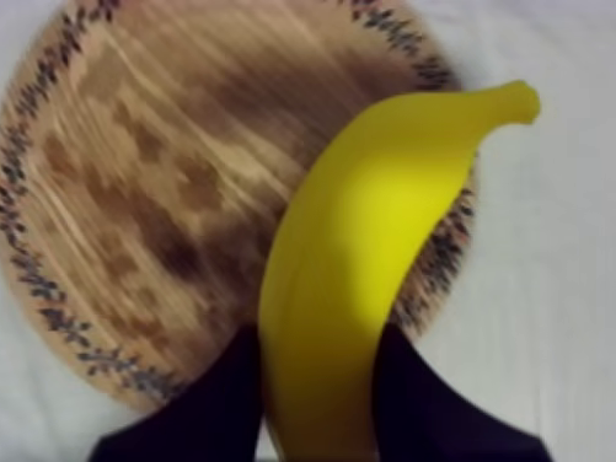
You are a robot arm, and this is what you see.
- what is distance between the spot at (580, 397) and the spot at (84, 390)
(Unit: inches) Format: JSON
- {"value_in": 13.8}
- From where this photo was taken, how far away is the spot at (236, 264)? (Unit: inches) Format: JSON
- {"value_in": 10.9}
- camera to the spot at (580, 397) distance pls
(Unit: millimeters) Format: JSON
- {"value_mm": 301}
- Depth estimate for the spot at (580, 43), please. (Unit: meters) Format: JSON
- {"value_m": 0.283}
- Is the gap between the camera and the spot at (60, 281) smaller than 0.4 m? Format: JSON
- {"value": true}
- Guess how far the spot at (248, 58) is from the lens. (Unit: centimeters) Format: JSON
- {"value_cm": 26.8}
